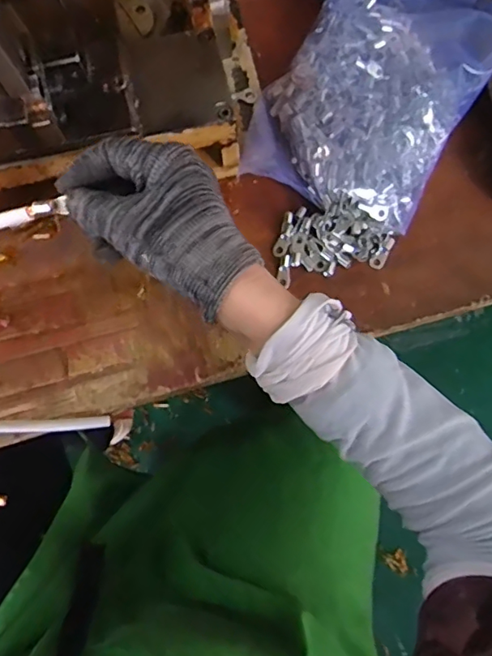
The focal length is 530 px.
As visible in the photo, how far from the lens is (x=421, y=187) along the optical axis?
452 mm

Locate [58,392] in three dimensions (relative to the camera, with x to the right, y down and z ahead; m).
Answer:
(-0.154, 0.053, 0.439)

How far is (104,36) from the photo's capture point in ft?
1.31

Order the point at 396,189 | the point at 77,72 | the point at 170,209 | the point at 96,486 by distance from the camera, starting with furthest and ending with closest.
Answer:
the point at 96,486 → the point at 396,189 → the point at 77,72 → the point at 170,209

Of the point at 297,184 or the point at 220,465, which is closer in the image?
the point at 297,184

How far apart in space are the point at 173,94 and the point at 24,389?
265 mm

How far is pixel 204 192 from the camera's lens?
0.29 metres

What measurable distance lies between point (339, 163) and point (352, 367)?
0.742ft

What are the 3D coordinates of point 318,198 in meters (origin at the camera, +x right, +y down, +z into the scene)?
(0.061, -0.110, 0.447)

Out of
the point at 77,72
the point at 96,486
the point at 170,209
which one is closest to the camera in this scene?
the point at 170,209

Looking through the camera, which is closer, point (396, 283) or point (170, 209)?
point (170, 209)

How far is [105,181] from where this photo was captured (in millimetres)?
315

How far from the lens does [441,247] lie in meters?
0.46

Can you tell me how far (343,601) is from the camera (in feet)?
1.65

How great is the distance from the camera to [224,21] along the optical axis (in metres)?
0.46

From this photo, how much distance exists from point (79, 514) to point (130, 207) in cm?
41.5

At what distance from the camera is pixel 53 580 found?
20.07 inches

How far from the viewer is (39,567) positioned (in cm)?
51.0

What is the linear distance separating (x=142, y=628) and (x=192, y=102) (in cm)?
42.4

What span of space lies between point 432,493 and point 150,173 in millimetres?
232

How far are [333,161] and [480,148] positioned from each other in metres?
0.13

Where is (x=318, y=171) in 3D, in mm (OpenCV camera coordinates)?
(60, -130, 437)
